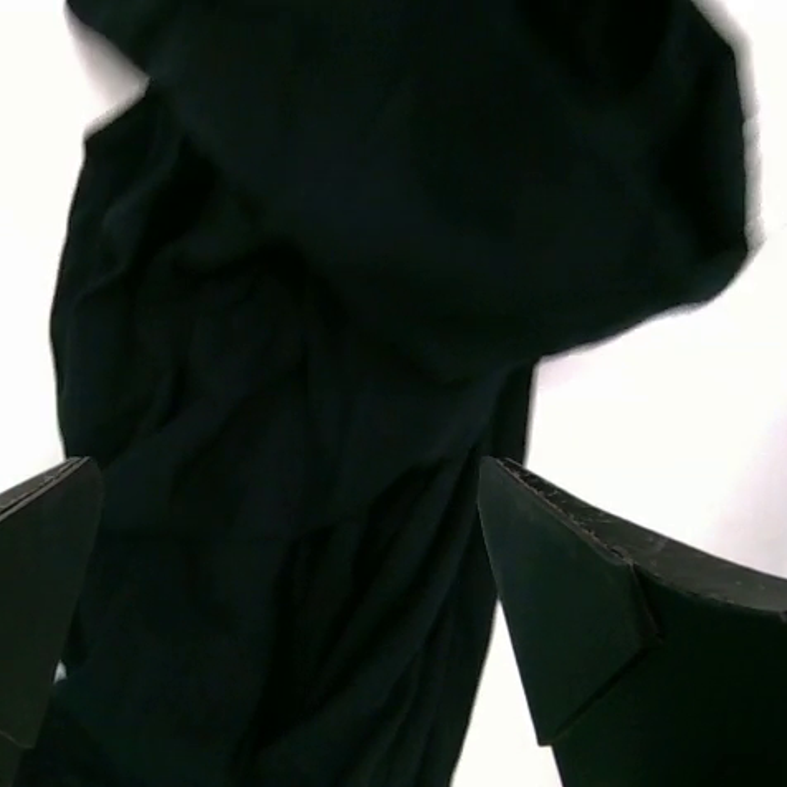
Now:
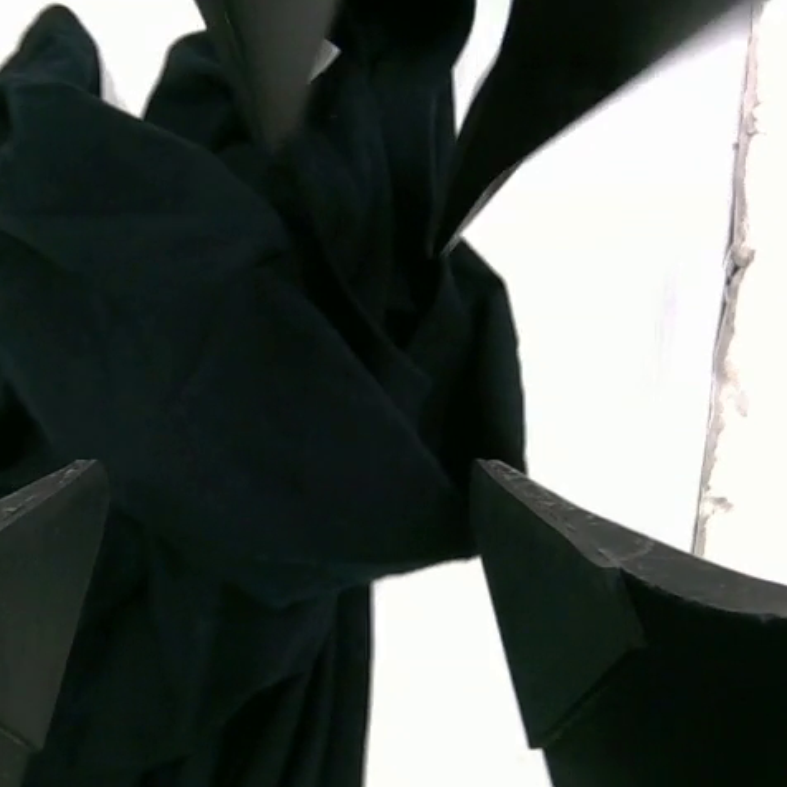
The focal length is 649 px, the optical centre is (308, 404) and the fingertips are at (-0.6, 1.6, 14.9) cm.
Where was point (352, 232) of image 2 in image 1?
out of view
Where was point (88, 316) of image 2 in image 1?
[270, 56]
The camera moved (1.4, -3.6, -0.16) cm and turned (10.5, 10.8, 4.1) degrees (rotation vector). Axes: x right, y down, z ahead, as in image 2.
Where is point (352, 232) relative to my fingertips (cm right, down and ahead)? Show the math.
In image 1: out of view, so can't triangulate
Estimated depth ≈ 21.4 cm
Right of the camera = (x − centre x) × depth / focal length = (352 − 308) × 21.4 / 649 = 1.5 cm
Down from the camera = (y − centre y) × depth / focal length = (232 − 404) × 21.4 / 649 = -5.7 cm
From the fingertips = (right, down, depth) − fingertips = (1.5, -5.7, 21.4) − (-0.6, 1.6, 14.9) = (2.1, -7.3, 6.5) cm
Is that point where the fingertips would close? no
